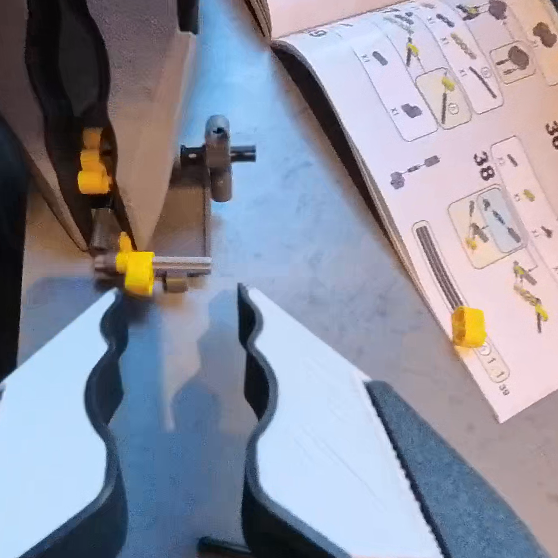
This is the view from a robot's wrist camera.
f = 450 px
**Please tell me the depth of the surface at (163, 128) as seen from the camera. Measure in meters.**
~0.132 m

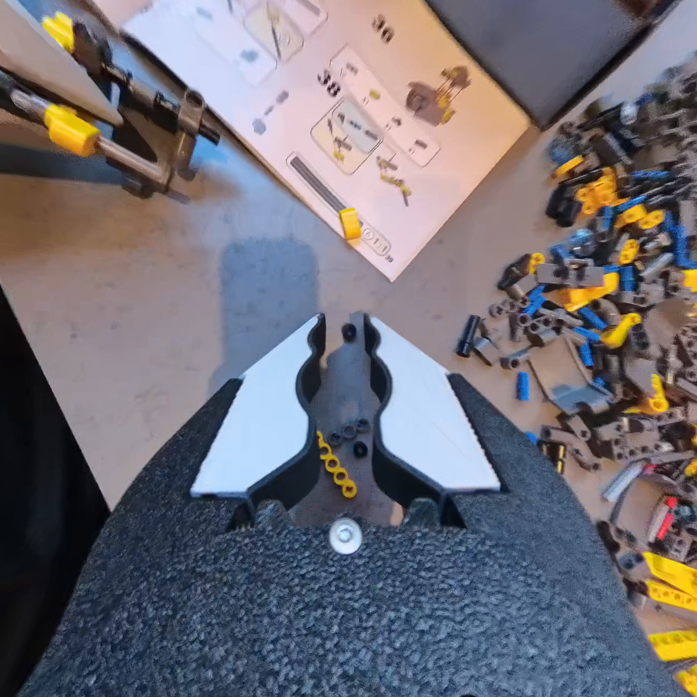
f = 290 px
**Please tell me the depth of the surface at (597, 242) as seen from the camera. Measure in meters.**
~0.168 m

